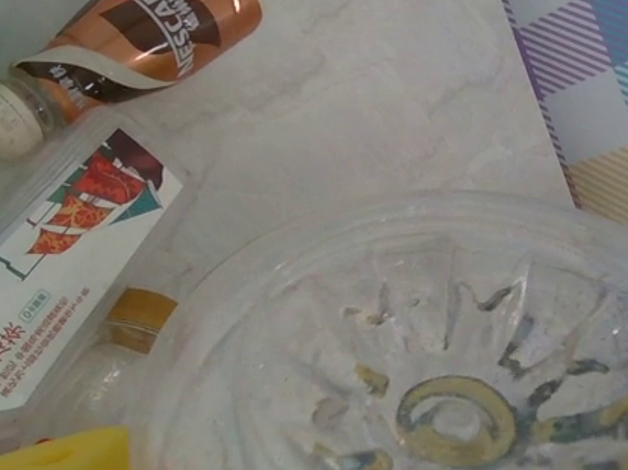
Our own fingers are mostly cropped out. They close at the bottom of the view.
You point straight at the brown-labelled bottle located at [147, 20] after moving 4.3 inches left and 1.6 inches up.
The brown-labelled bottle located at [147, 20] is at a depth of 11.3 inches.
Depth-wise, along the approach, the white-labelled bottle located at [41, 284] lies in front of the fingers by 4.7 inches.
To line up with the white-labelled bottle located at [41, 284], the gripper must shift left.
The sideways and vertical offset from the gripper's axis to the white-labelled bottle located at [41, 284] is 4.8 inches left and 1.6 inches down.
